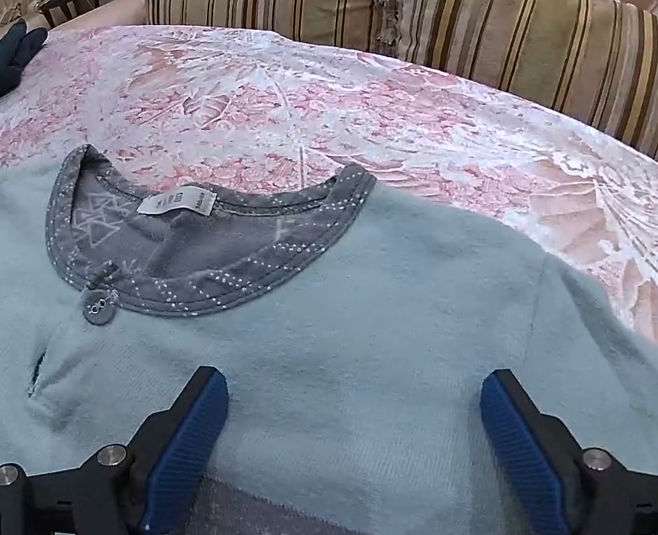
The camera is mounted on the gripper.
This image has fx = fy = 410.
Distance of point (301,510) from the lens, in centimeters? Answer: About 9.3 cm.
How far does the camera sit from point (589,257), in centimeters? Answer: Maybe 14.8 cm.
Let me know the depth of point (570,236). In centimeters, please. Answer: Point (570,236) sits about 15.5 cm away.
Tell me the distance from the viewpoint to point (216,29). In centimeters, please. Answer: I'd estimate 32.6 cm.
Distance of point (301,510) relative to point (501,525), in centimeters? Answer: 5.3 cm
